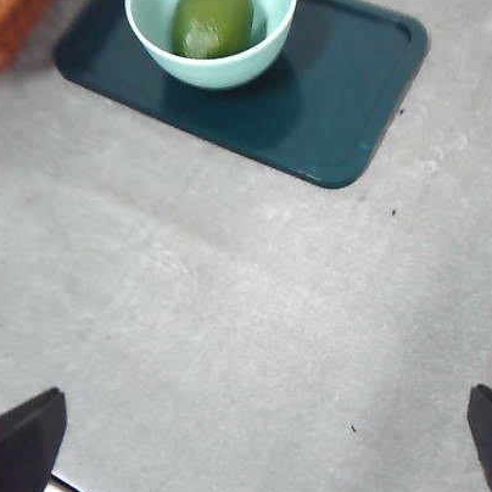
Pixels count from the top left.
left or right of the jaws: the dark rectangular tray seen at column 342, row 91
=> Right.
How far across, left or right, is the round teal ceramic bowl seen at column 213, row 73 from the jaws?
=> Left by 3.7 cm.
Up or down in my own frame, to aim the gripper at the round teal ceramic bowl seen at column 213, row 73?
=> Up.
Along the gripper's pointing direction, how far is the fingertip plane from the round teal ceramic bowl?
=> 30.1 cm.
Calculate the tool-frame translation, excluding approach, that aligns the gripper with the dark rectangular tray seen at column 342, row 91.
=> Right by 5.8 cm, then up by 4.8 cm.
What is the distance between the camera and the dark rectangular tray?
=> 42.3 cm.
